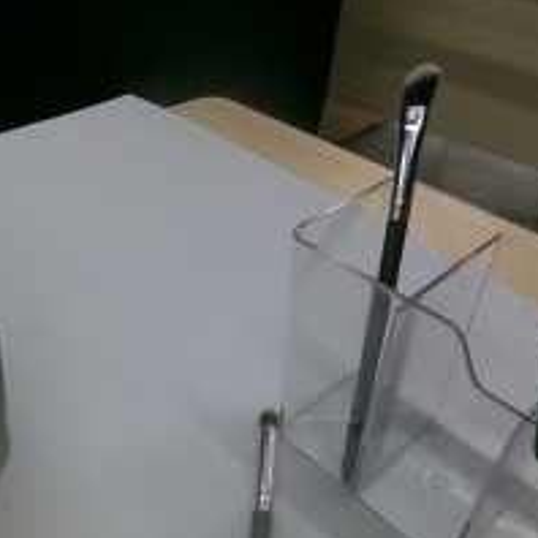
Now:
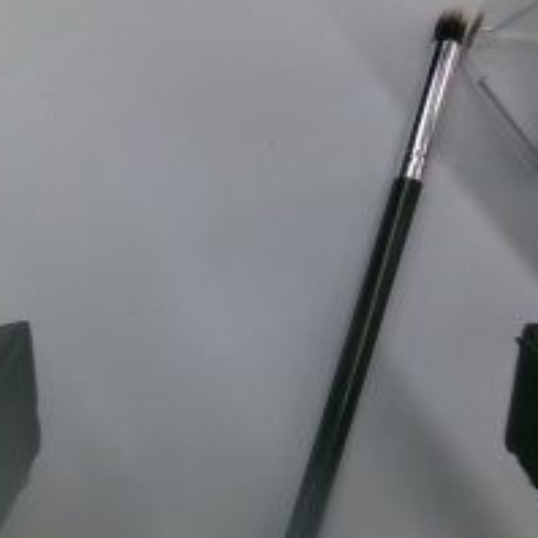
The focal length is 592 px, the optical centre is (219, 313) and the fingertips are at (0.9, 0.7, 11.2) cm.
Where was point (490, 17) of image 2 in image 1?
[288, 410]
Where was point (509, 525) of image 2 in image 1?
out of view
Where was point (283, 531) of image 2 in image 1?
out of view
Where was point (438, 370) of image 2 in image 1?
out of view
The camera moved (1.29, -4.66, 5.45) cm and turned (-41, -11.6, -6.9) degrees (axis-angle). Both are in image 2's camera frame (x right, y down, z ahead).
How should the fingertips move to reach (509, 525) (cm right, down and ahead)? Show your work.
Match in image 1: out of view, so can't triangulate
Depth ≈ 14.2 cm
Right of the camera = (x − centre x) × depth ÷ focal length = (509 − 219) × 14.2 ÷ 592 = 7.0 cm
Down from the camera = (y − centre y) × depth ÷ focal length = (525 − 313) × 14.2 ÷ 592 = 5.1 cm
Offset = (right, down, depth) − fingertips = (7.0, 5.1, 14.2) − (0.9, 0.7, 11.2) = (6.1, 4.4, 3.0) cm
Between the fingers? no
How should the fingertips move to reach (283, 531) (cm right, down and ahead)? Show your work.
Match in image 1: out of view, so can't triangulate
Depth ≈ 14.8 cm
Right of the camera = (x − centre x) × depth ÷ focal length = (283 − 219) × 14.8 ÷ 592 = 1.6 cm
Down from the camera = (y − centre y) × depth ÷ focal length = (531 − 313) × 14.8 ÷ 592 = 5.5 cm
Offset = (right, down, depth) − fingertips = (1.6, 5.5, 14.8) − (0.9, 0.7, 11.2) = (0.7, 4.8, 3.6) cm
Between the fingers? no
